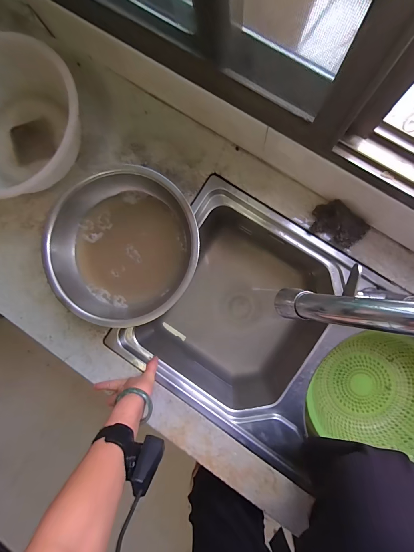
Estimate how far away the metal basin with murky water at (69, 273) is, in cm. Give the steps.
Edges: (120, 166), (120, 328)
Actual size ≈ 32.3 cm
Size in the image = 328 - 166 = 162 px
Focal length ≈ 270 px
Depth = focal length × actual size / size in the image = 270 × 32.3 / 162 = 53.8 cm
